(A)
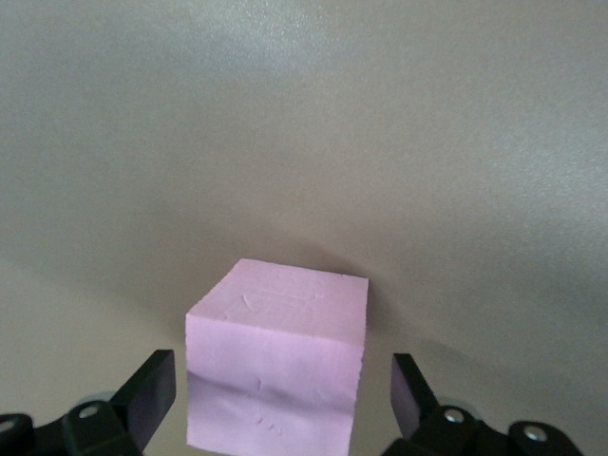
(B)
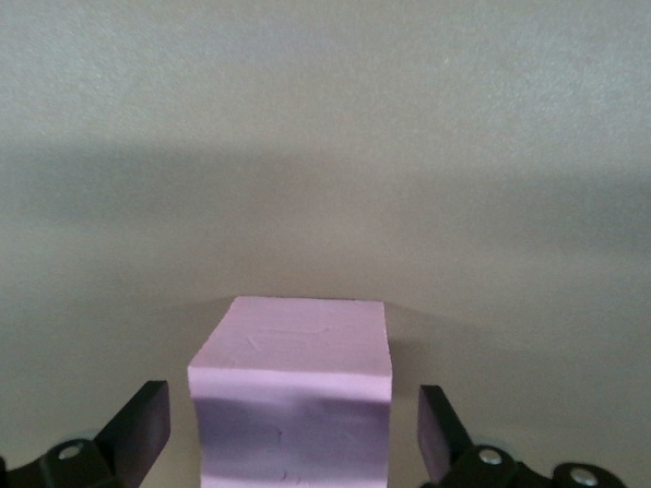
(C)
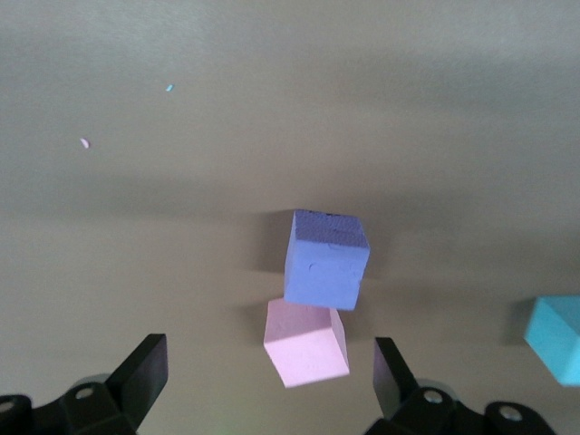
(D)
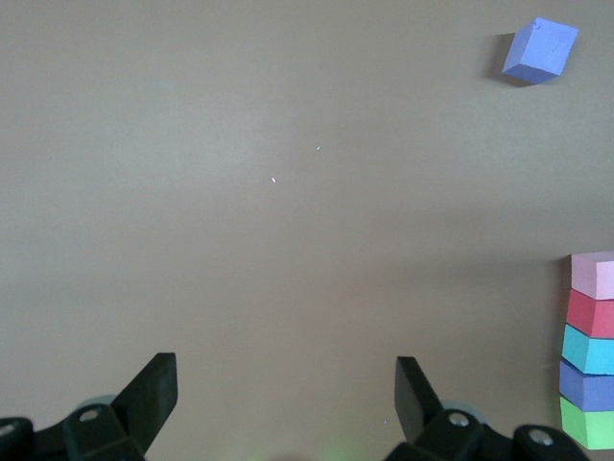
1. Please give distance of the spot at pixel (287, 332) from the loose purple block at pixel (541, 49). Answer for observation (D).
approximately 57.9 centimetres
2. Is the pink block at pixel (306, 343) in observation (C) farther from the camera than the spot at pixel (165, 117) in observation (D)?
no
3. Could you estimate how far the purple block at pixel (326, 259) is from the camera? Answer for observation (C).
approximately 26.9 centimetres
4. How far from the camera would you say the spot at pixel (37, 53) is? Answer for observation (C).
approximately 26.0 centimetres
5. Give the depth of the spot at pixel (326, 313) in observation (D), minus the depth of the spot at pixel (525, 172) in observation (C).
35.3 centimetres
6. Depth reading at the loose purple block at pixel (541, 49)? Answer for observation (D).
approximately 50.8 centimetres
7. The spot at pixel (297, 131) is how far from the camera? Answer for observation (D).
approximately 59.9 centimetres
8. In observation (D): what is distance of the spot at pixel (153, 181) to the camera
approximately 62.4 centimetres
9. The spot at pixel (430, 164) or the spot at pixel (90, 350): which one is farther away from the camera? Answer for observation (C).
the spot at pixel (90, 350)
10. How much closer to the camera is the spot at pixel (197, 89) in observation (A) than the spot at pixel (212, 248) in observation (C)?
16.9 centimetres
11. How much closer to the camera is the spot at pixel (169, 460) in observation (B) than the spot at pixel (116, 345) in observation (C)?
18.3 centimetres
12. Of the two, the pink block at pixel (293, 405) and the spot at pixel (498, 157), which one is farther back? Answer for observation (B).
the spot at pixel (498, 157)
